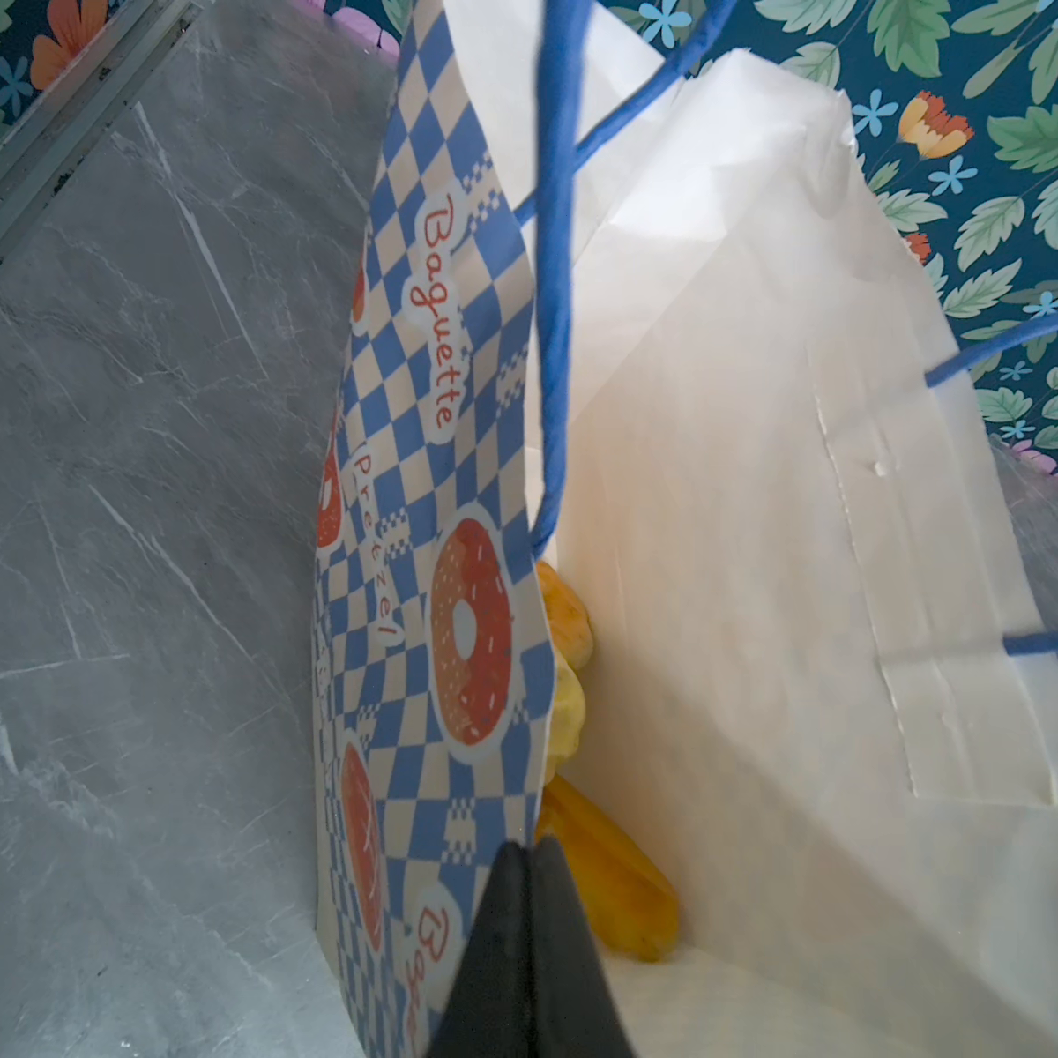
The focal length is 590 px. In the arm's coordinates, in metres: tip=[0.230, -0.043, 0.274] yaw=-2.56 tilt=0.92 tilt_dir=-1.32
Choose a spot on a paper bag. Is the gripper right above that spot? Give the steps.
Paper bag: pixel (841, 769)
Spot straight below the gripper: (340, 818)
Gap right in the image ≈ 0.131 m
Gap up in the image ≈ 0.018 m
Image right, in the arm's axes = (cos(yaw), sin(yaw)) = (cos(-2.56), sin(-2.56)) = (-0.836, -0.549)
Image up, in the arm's axes = (-sin(yaw), cos(yaw)) = (0.549, -0.836)
Move = gap right × image right + gap up × image up = 0.131 × (-0.836, -0.549) + 0.018 × (0.549, -0.836) = (-0.100, -0.087) m
Goal = tip + move = (0.230, -0.043) + (-0.100, -0.087) = (0.130, -0.130) m
Length of the move = √((-0.100)² + (-0.087)²) = 0.133 m
Lined up (within 0.02 m)? 0.133 ≥ 0.02, so no
